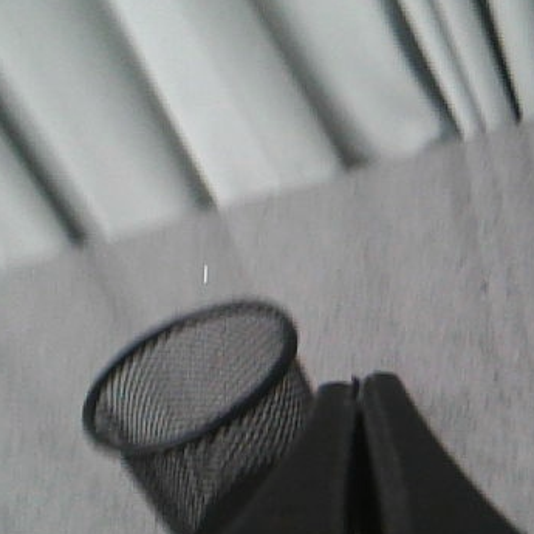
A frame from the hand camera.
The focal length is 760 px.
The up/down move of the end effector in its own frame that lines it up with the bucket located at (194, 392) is 11.9 centimeters down.
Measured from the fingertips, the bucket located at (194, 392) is 24.3 centimeters away.
